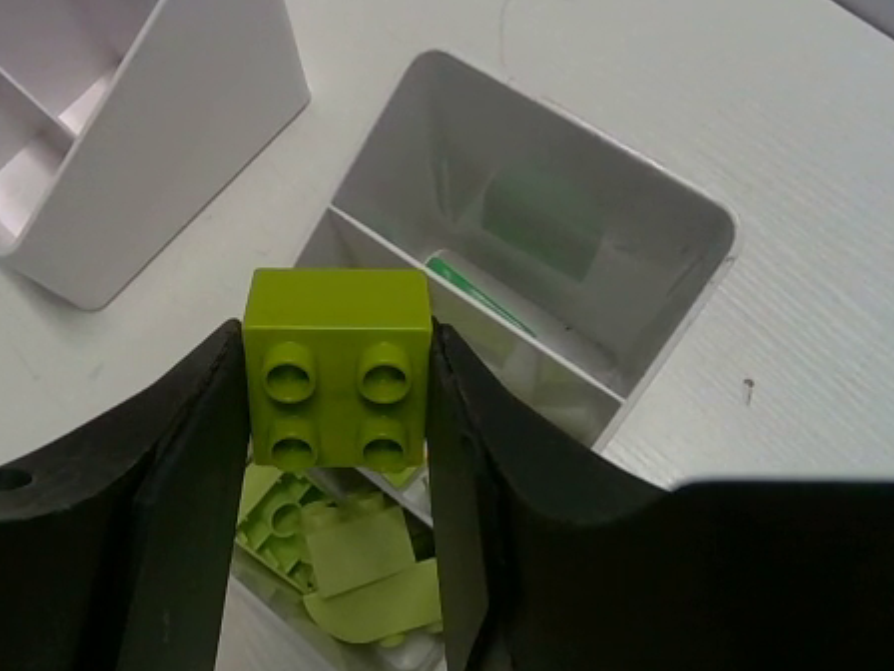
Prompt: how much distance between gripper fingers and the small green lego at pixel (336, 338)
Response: 1.9 centimetres from the fingertips.

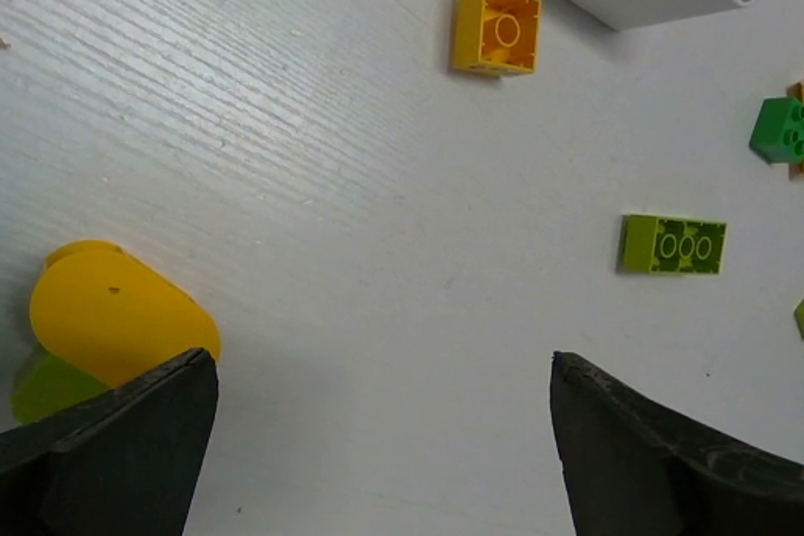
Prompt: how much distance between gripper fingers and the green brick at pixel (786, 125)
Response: 35.9 centimetres from the fingertips.

